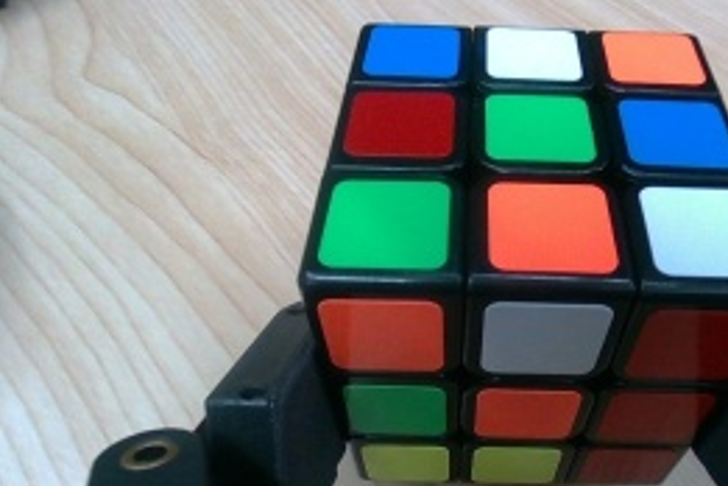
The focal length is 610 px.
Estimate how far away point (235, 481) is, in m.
0.07
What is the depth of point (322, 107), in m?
0.19
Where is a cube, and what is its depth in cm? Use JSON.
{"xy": [536, 241], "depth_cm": 6.4}
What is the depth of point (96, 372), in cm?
13.7
